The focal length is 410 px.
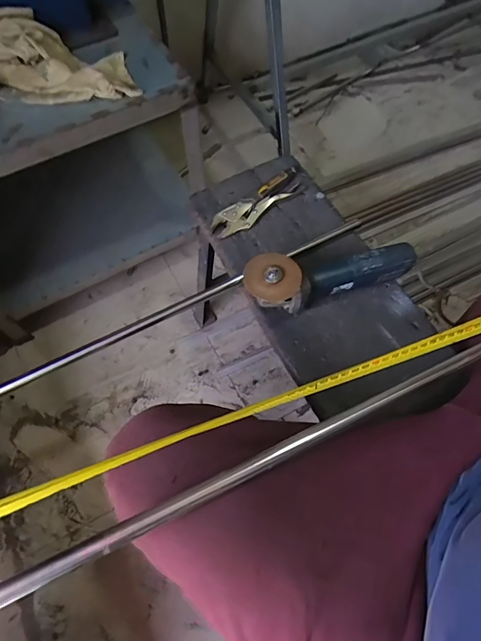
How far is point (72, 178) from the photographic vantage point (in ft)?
3.76

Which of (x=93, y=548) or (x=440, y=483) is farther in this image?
(x=440, y=483)

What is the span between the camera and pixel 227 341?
3.701ft

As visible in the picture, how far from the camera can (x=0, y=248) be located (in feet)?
3.57

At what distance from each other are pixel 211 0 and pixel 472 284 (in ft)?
3.58

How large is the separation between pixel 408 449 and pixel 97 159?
3.519 feet

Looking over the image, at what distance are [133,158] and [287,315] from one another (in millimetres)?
733

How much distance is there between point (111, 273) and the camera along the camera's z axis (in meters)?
1.05

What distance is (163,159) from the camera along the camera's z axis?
115.4cm

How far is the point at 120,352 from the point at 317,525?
850mm

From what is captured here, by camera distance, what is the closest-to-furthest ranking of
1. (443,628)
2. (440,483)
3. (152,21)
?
(443,628), (440,483), (152,21)

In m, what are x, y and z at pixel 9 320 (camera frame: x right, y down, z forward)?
(-0.572, -0.001, 1.024)

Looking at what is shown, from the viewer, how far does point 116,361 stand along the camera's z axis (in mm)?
1109

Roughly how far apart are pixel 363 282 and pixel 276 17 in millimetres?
668

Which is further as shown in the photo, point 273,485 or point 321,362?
point 321,362

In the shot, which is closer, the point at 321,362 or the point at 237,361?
the point at 321,362

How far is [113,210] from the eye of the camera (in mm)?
1218

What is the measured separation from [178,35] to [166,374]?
1048 mm

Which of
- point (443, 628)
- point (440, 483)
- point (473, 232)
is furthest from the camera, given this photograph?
point (473, 232)

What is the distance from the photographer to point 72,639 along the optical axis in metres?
0.83

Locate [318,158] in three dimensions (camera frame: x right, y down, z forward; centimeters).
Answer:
(25.1, -52.2, 133.1)

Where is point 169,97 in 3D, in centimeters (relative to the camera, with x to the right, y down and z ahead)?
(-12.9, -40.0, 74.4)

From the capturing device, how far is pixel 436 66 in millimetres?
1343
